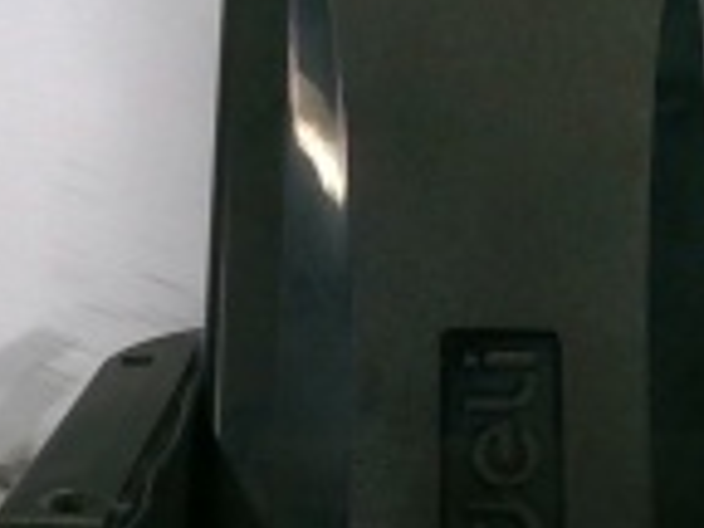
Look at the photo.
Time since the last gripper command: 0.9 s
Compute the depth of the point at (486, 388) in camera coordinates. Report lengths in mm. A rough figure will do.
Approximately 77 mm
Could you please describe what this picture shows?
It is a blurry close-up of a dark object with a recessed label of raised lettering, set against a pale grey surface, with another dark part at the lower left.
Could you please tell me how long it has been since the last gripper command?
0.9 s
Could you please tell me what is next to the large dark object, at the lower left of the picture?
A dark, angled part with small holes
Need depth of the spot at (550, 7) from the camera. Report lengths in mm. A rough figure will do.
Approximately 85 mm
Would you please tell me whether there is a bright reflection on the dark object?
Yes, there is a bright reflection on it.
